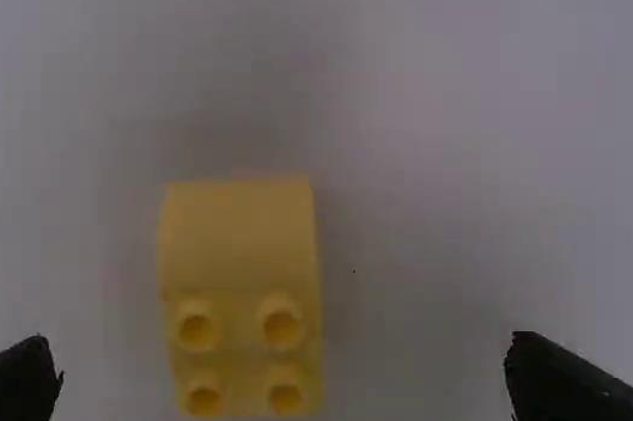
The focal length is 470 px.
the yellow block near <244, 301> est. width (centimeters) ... 3.1
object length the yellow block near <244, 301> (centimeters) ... 4.8
